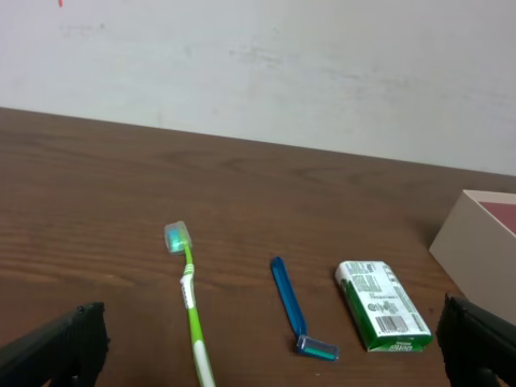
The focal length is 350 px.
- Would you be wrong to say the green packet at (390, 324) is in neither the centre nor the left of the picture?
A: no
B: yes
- A
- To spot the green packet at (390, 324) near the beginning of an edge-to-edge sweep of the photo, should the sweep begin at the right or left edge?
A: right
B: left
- A
